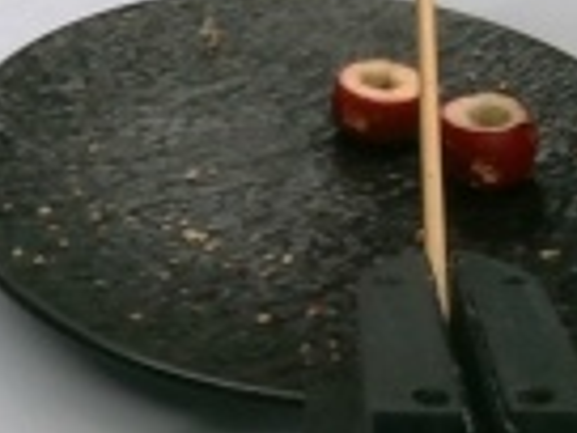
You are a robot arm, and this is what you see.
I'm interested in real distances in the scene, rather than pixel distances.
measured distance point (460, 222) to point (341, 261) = 4.0 cm.
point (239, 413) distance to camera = 20.6 cm.
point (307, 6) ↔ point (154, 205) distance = 12.3 cm.
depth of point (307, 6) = 34.1 cm.
